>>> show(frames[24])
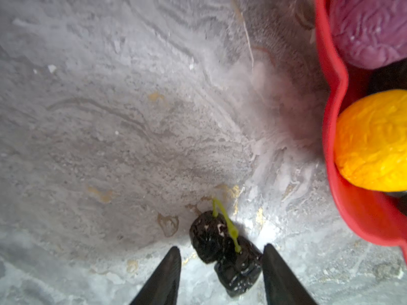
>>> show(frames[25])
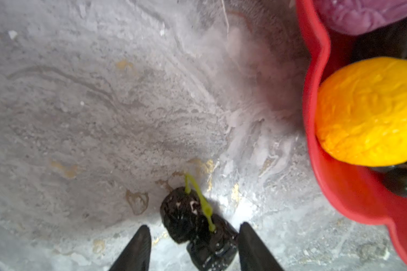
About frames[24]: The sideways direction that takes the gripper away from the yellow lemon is left.
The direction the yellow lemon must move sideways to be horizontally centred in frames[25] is left.
